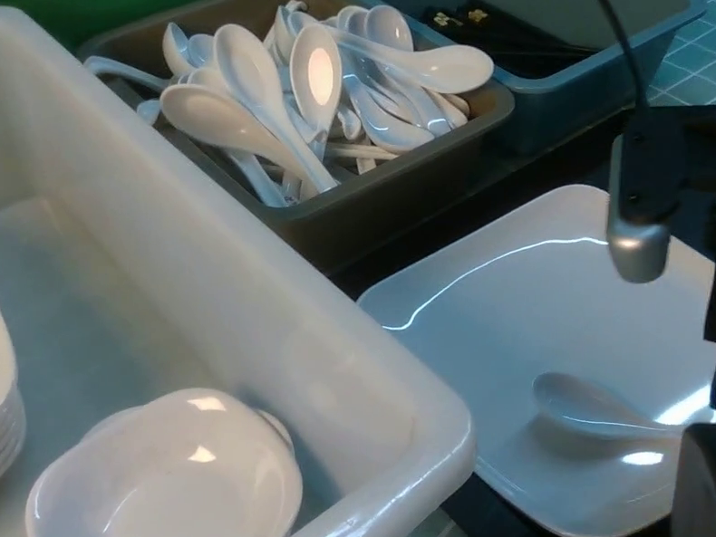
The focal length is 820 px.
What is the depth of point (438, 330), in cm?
54.6
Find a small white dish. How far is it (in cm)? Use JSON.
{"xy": [164, 504], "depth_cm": 44.2}
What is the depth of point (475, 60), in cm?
61.0
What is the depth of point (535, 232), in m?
0.60
